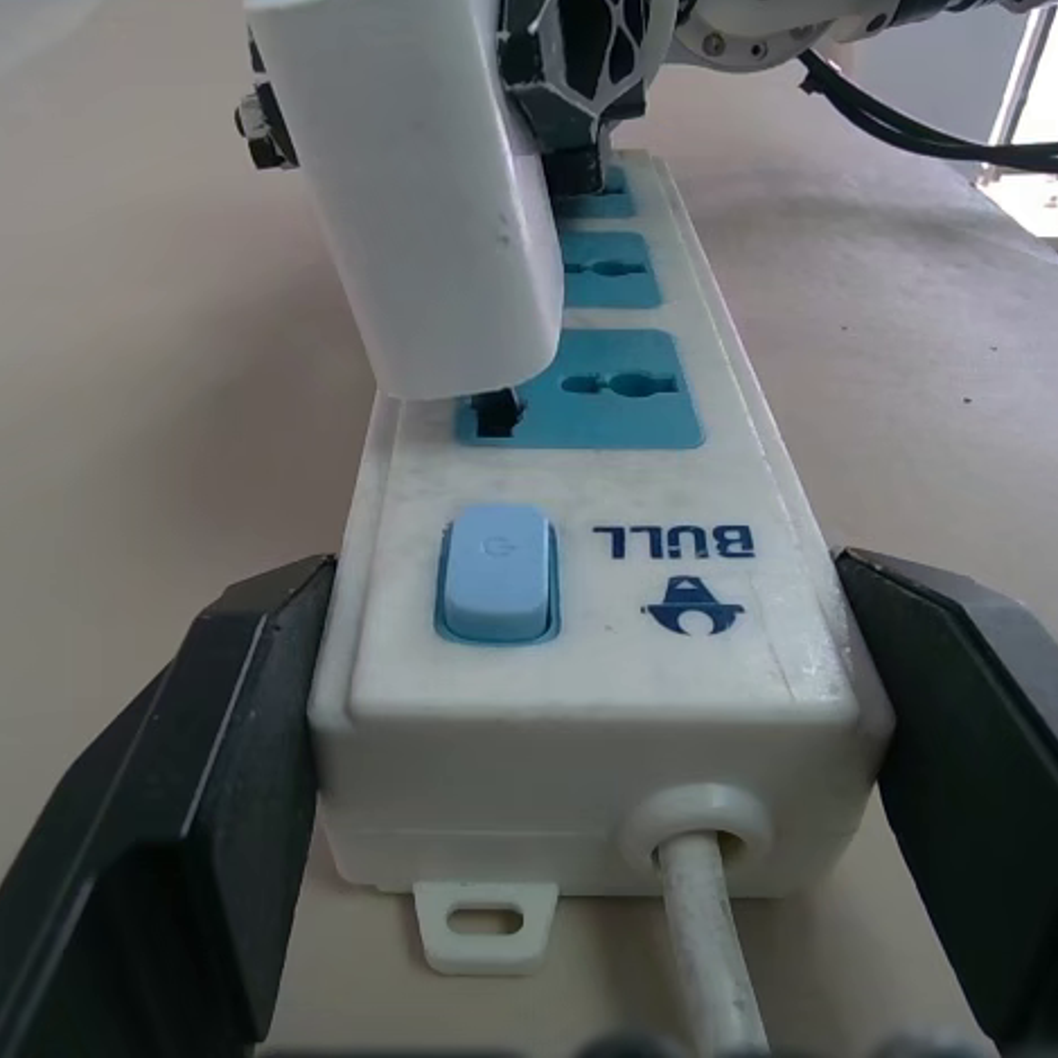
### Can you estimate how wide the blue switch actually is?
0.5 inches

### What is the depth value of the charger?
3.6 inches

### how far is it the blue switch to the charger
1.6 inches

